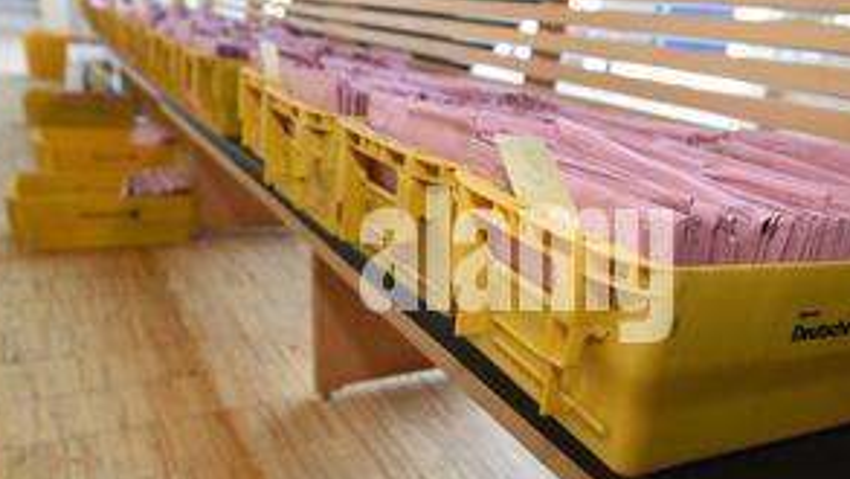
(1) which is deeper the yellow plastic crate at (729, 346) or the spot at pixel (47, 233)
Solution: spot at pixel (47, 233)
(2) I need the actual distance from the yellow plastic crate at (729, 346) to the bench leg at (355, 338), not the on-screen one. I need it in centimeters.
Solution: 142
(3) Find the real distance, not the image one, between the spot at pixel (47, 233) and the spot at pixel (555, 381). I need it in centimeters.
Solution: 261
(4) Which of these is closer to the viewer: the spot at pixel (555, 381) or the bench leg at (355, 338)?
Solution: spot at pixel (555, 381)
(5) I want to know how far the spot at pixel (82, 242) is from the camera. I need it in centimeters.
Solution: 294
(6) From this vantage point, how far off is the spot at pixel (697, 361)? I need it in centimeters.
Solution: 74
